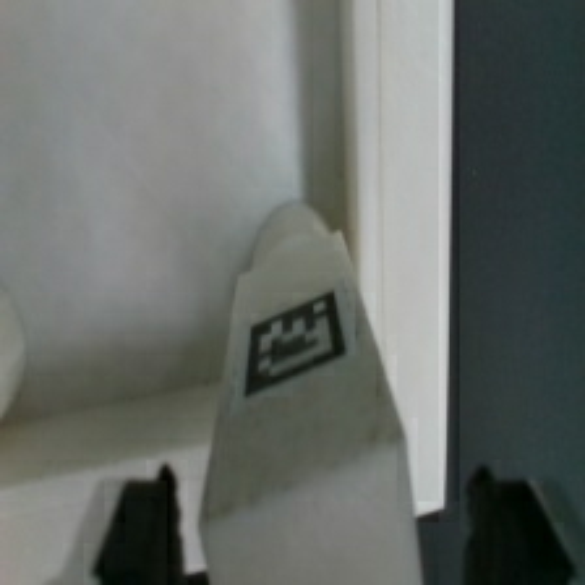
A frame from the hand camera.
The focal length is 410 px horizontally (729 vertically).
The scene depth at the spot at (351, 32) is five inches.
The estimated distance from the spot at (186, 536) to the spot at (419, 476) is three inches.
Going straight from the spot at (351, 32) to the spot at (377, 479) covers three inches.
